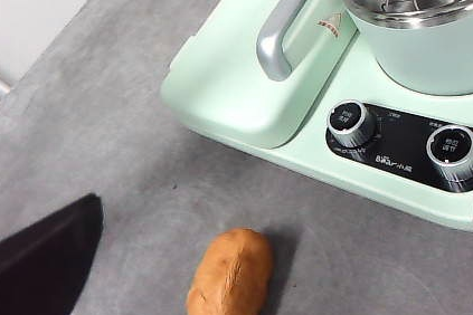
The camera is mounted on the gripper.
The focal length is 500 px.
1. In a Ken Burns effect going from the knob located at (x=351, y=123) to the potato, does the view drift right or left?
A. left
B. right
A.
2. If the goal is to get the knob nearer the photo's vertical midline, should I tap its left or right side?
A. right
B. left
A.
